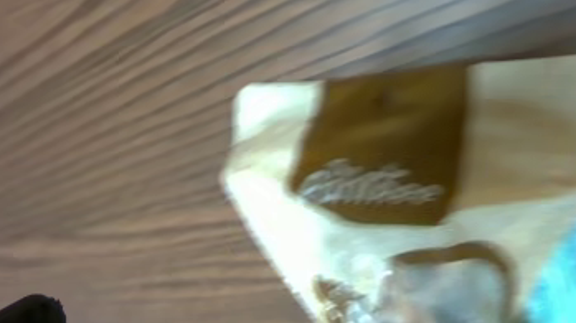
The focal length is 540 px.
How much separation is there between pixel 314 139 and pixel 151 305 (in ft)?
0.516

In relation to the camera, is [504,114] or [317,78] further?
[317,78]

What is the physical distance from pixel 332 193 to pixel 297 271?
6.0cm

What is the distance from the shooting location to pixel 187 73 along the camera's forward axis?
26.1 cm

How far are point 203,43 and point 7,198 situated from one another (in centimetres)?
16.9

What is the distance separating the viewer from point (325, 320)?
248mm

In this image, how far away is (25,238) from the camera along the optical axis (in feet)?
1.102

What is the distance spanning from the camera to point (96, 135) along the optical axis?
0.293 meters

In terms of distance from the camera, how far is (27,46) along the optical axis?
294mm

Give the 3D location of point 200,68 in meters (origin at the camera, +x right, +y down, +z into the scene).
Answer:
(-0.041, -0.045, 0.257)

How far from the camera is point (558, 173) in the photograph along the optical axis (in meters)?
0.159

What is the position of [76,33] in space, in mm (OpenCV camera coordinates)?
(-108, -66, 279)

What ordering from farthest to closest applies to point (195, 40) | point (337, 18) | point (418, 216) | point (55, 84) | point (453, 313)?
1. point (55, 84)
2. point (195, 40)
3. point (337, 18)
4. point (453, 313)
5. point (418, 216)

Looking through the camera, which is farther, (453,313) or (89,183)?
(89,183)

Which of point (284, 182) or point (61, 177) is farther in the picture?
point (61, 177)

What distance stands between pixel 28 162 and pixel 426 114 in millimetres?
235

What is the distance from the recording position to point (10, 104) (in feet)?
1.020

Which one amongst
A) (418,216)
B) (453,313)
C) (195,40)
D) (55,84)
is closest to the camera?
(418,216)

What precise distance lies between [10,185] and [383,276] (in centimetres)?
23.6

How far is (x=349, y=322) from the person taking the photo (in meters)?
0.240

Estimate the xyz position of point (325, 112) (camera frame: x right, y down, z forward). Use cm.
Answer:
(1.6, -2.0, 22.1)

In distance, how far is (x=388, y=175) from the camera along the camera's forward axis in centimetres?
18.9

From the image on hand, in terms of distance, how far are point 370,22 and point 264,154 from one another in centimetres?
7.1
